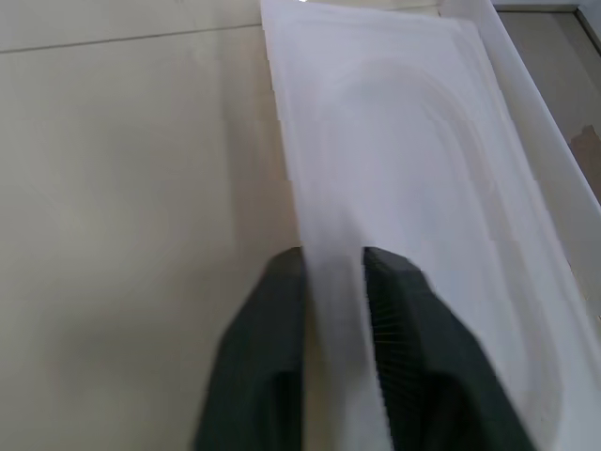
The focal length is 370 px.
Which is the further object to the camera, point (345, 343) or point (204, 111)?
point (204, 111)

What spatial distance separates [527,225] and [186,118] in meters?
0.118

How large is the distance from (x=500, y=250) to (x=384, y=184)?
0.045 m

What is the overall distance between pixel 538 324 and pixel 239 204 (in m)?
0.100

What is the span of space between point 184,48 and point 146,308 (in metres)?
0.088

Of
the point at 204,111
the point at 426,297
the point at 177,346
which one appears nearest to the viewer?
the point at 426,297

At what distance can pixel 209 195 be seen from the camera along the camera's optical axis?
11.0 centimetres

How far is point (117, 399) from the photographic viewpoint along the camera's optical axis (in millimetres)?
88

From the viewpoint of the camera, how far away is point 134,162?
109mm

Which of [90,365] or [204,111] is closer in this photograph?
[90,365]

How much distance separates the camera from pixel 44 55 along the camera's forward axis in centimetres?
11.3

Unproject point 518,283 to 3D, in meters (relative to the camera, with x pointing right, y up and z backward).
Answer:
(0.071, -0.018, -0.119)

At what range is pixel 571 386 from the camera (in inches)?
4.26

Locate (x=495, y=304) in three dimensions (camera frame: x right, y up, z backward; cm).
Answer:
(6.2, -2.4, -11.7)

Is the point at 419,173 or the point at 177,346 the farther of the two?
the point at 419,173

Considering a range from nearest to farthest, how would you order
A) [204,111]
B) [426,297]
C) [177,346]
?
[426,297] → [177,346] → [204,111]

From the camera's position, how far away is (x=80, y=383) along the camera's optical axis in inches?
3.43

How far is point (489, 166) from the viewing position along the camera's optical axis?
0.130 m

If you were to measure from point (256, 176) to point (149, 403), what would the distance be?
68 mm

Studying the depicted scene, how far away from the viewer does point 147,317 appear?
3.75 inches

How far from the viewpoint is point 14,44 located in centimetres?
11.1

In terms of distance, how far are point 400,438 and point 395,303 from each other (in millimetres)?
26

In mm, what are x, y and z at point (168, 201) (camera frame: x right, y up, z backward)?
(-38, 8, -107)
